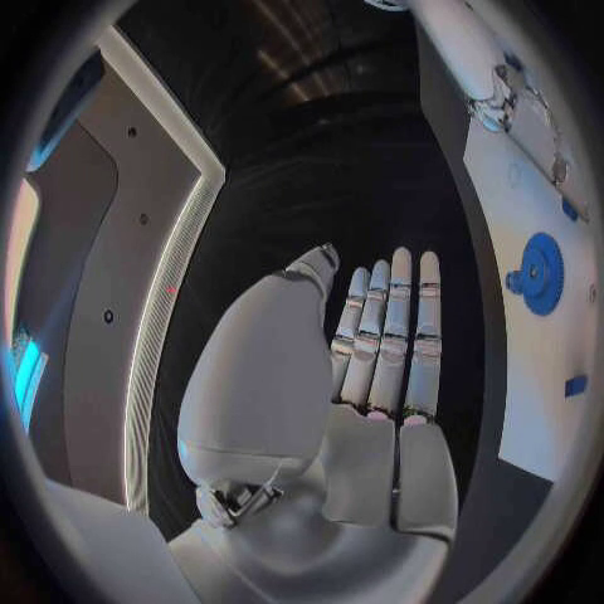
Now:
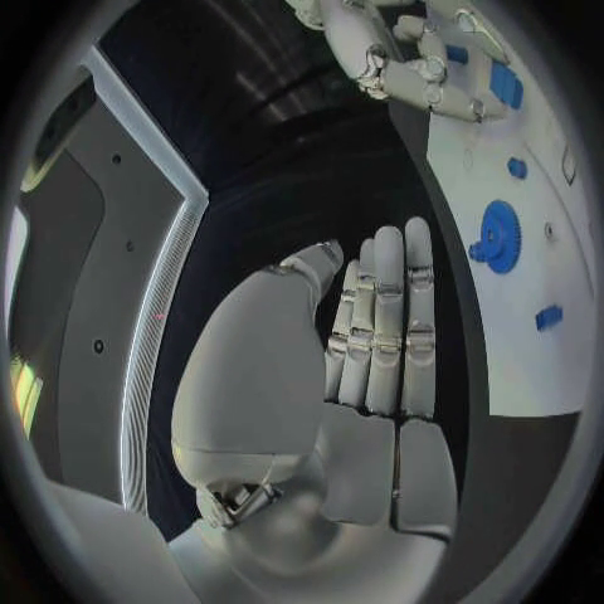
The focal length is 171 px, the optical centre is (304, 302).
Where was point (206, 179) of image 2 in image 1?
[224, 155]
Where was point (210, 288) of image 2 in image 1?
[223, 267]
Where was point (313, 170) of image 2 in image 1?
[336, 155]
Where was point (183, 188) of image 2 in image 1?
[199, 163]
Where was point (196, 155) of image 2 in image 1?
[215, 130]
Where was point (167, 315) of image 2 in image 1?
[179, 289]
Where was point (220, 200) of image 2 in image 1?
[238, 178]
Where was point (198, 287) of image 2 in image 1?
[210, 265]
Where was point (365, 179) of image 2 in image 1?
[390, 170]
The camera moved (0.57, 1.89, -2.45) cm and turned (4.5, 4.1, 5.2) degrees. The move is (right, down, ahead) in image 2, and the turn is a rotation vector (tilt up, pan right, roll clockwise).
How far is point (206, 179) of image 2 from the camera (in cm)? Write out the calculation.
Same point in image 1: (224, 155)
Lens distortion: too large to triangulate
Depth by eye ≈ 129.4 cm
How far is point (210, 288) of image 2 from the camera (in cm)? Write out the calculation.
Same point in image 1: (223, 267)
Lens distortion: too large to triangulate
Depth by eye ≈ 93.5 cm
